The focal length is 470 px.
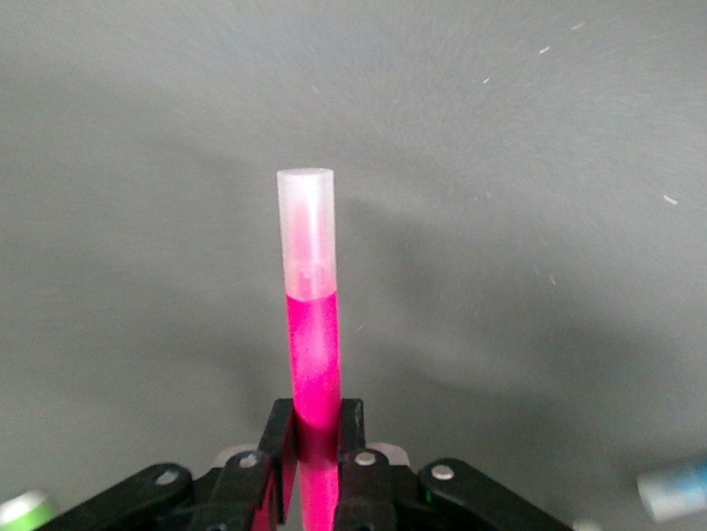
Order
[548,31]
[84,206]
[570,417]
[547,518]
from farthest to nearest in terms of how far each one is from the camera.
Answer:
[570,417] → [84,206] → [548,31] → [547,518]

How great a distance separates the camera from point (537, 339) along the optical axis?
8.91 inches

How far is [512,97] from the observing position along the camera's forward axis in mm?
193

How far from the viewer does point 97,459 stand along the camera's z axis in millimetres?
253

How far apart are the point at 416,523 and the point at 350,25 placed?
176 mm

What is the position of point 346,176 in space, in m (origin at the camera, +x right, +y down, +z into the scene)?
(-0.003, -0.039, 0.204)

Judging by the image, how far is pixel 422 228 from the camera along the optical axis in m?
0.21

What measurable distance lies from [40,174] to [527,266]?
225mm

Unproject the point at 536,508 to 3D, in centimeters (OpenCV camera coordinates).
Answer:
(3.9, 5.2, 9.7)

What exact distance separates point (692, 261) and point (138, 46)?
10.26 inches

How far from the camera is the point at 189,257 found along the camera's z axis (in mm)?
217

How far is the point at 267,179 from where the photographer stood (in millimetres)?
205

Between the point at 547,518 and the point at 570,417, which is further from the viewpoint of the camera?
the point at 570,417

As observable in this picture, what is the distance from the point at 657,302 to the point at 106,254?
26.2 cm

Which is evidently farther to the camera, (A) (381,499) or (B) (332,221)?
(B) (332,221)

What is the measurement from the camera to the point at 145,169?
0.671 ft

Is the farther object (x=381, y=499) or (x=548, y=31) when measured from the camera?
(x=548, y=31)

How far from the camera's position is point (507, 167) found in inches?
7.95

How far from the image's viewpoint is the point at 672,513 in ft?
0.80

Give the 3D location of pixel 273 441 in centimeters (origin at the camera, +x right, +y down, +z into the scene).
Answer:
(-2.3, 5.0, 13.2)

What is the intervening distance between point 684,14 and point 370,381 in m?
0.20

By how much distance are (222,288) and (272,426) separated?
0.317 feet

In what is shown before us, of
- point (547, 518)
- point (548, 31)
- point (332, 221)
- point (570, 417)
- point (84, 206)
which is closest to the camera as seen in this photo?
point (547, 518)
